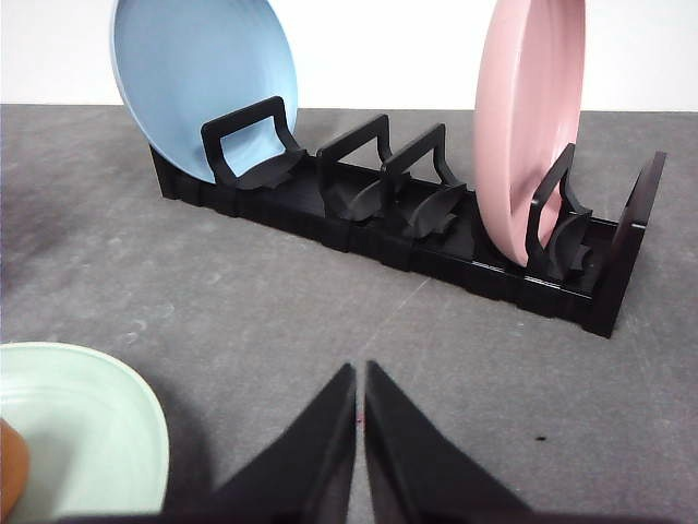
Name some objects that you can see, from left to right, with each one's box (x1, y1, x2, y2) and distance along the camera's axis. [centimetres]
light green plate: [0, 343, 169, 524], 24.6 cm
orange round object: [0, 419, 29, 521], 20.8 cm
light blue plate: [111, 0, 298, 182], 43.7 cm
black dish rack: [151, 97, 666, 337], 42.5 cm
pink plate: [474, 0, 586, 266], 35.8 cm

